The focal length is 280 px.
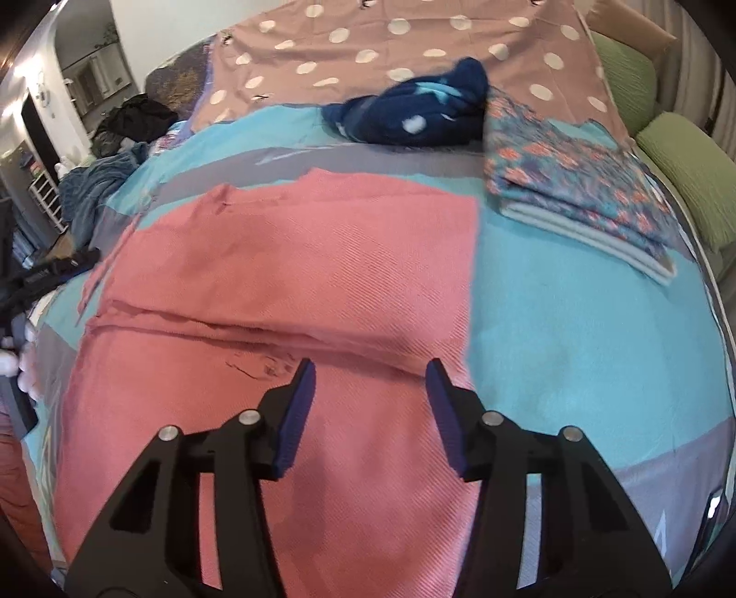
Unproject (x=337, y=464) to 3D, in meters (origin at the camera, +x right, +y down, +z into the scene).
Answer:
(-0.016, 0.087, 0.123)

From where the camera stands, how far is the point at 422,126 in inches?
11.23

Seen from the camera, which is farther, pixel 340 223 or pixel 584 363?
pixel 340 223

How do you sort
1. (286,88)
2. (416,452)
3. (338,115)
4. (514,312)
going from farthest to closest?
1. (286,88)
2. (338,115)
3. (514,312)
4. (416,452)

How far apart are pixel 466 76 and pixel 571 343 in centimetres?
31.4

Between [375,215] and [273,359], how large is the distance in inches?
5.23

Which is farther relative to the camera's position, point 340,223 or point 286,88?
point 286,88

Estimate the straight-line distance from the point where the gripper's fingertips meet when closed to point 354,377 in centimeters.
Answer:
2.4

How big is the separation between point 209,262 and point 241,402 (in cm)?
13.3

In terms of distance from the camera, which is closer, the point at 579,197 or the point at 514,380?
the point at 514,380

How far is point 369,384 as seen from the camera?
5.73 inches

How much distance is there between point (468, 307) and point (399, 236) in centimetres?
7.6

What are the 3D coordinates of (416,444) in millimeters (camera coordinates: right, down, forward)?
(23, 74, 120)

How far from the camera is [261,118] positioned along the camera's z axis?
0.537 meters

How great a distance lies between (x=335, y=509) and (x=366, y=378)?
0.074 metres

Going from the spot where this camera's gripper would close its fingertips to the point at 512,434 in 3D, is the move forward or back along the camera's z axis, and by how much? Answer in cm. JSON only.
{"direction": "back", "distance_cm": 6.2}

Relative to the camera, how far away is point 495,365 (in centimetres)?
14.4

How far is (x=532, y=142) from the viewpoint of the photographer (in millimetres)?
206

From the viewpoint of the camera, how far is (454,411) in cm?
8.3

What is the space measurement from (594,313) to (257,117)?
0.712m

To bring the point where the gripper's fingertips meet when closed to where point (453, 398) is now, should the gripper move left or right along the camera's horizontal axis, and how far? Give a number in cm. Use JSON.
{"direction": "right", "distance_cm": 2.8}

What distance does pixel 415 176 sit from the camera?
25.6 cm

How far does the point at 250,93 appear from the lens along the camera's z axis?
0.700 meters

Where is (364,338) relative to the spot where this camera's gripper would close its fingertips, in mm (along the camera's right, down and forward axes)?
(-4, -10, 33)

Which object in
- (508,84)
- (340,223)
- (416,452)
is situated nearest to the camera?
(416,452)

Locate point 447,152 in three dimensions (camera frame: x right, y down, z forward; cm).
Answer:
(8.9, -15.8, 28.7)

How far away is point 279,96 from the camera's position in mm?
619
